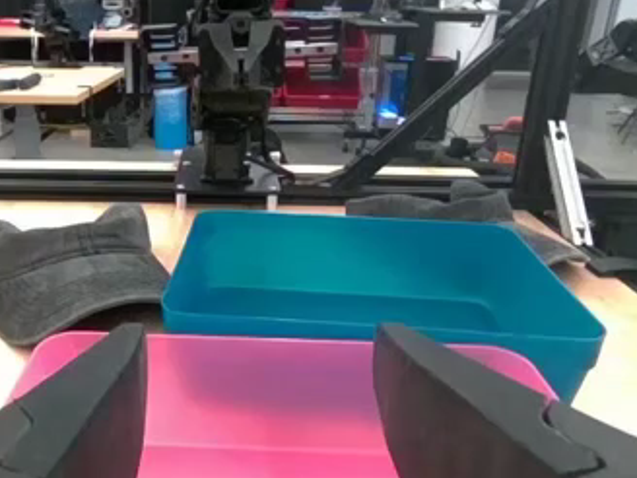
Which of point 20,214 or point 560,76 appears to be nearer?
point 20,214

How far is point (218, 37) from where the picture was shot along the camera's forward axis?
0.545 meters

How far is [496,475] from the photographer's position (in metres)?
0.074

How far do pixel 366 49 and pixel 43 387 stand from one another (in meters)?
4.983

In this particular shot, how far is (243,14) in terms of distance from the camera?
566 millimetres

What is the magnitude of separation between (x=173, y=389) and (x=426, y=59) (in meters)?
4.548

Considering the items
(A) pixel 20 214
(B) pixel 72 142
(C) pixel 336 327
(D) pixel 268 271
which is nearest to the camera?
(C) pixel 336 327

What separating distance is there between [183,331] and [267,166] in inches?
18.98

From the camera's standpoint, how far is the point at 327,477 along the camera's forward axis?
34.2 centimetres

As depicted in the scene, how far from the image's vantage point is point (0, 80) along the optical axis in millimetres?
2019

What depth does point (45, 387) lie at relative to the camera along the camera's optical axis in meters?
0.074

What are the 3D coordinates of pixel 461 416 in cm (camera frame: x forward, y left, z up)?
(8.0, -1.7, -2.1)

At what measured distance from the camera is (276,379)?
1.131ft

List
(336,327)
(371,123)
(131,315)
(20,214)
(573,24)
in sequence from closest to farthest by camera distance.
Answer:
(336,327) → (131,315) → (20,214) → (573,24) → (371,123)

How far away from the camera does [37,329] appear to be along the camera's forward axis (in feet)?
1.366

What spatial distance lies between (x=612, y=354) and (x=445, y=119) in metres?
0.394

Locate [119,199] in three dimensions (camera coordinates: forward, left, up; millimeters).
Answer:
(745, 245, 49)

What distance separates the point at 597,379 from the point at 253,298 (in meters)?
0.254

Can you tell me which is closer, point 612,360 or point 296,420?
point 296,420

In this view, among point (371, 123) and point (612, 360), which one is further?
point (371, 123)

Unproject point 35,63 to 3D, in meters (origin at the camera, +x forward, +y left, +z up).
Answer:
(2.449, 1.167, 0.732)

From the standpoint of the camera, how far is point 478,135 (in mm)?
3132
